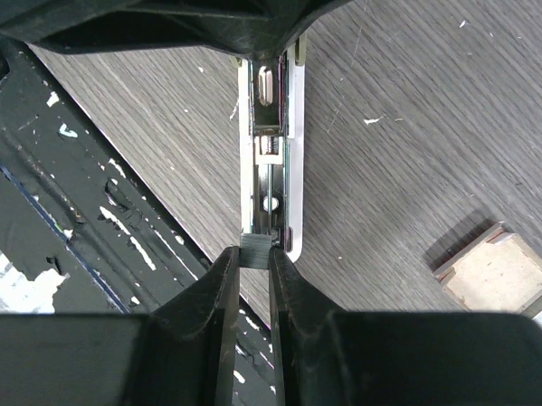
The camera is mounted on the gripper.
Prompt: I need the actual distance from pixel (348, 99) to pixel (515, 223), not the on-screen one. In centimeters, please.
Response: 10.0

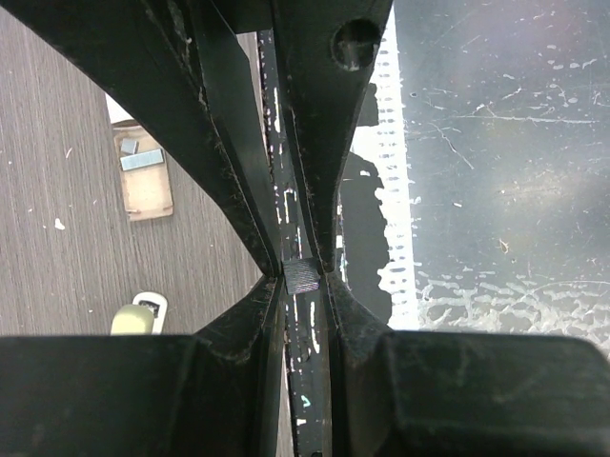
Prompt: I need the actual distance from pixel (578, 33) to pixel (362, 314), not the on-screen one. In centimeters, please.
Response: 43.4

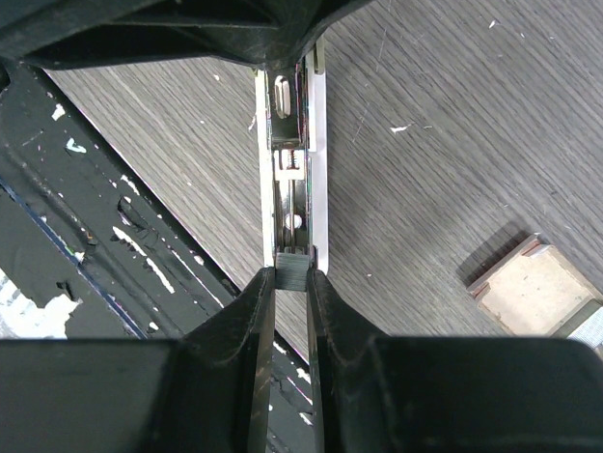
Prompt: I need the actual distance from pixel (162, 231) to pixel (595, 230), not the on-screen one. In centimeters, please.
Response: 21.1

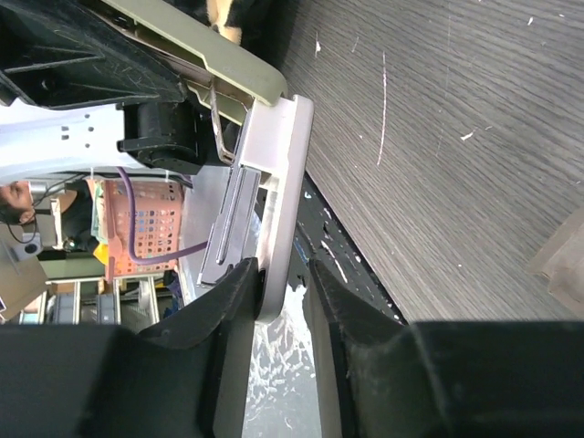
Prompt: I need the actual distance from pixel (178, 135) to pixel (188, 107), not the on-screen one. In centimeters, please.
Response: 3.8

